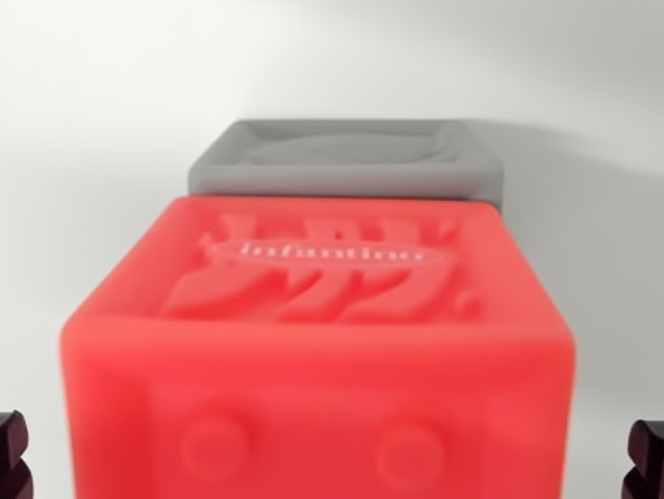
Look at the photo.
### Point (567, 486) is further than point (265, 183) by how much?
~2.9 in

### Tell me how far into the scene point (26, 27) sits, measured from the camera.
~6.7 in

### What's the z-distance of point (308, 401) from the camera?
~3.2 in

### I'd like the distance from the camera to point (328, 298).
~3.6 in

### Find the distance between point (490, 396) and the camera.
~3.2 in

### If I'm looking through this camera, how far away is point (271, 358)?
~3.2 in

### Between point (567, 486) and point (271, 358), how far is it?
~5.9 in

